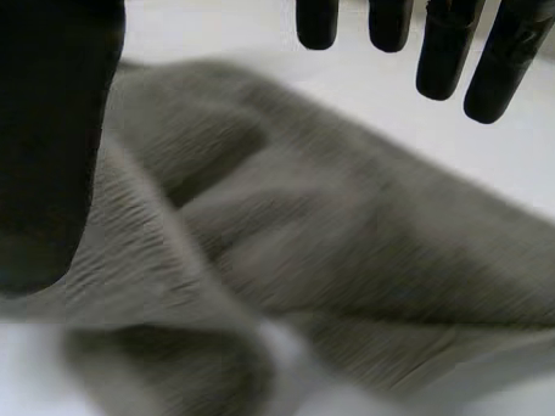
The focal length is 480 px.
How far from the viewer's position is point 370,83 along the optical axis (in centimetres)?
52.2

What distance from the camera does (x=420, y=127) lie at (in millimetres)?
436

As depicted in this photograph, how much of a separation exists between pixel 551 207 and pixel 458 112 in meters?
0.162

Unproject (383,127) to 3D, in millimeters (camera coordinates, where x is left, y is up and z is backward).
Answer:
(-96, 72, -430)

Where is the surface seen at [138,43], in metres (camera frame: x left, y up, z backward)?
(0.165, 0.196, -0.581)

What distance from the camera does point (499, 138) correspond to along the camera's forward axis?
0.430 metres

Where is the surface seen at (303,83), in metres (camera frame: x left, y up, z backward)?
(-0.028, 0.130, -0.503)

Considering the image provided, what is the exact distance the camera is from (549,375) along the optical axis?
0.680 feet

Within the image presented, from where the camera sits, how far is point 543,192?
355mm

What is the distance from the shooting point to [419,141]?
40.9cm

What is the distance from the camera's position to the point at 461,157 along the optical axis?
39.1cm

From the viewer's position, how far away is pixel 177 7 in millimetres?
733

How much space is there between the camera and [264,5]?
78.5 centimetres
